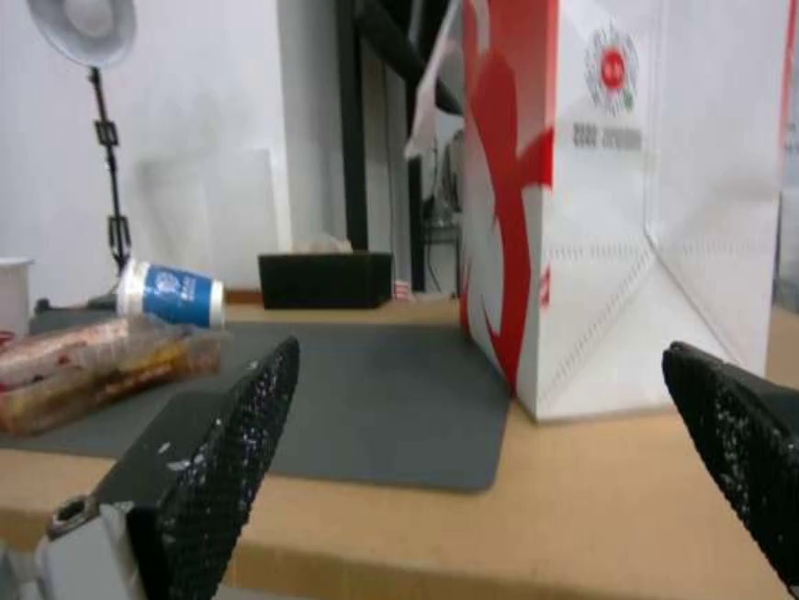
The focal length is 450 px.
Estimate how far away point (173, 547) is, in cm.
7.0
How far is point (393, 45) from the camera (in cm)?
104.6
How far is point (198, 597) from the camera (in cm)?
7.7
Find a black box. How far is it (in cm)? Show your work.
Location: (335, 278)
Opposite edges: (261, 280), (390, 280)
Span in the image = 390 - 261 = 129 px
True span ≈ 23.9 cm
Distance = focal length * true span / span in the image = 450 * 23.9 / 129 = 83.4 cm
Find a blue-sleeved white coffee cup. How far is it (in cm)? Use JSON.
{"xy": [182, 297], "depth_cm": 60.7}
